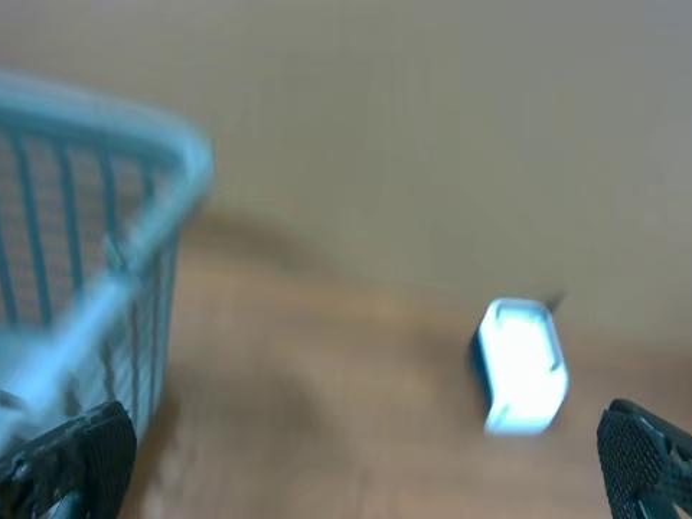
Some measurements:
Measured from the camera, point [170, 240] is 29.2 centimeters away.
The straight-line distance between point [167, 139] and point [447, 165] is 33.7 centimeters.
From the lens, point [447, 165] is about 56.7 centimeters away.
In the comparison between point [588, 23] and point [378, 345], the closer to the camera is point [588, 23].
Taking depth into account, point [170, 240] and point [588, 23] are 45.8 centimeters apart.
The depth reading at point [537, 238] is 62.0 centimeters.
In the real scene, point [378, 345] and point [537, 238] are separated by 25.7 centimeters, point to point.
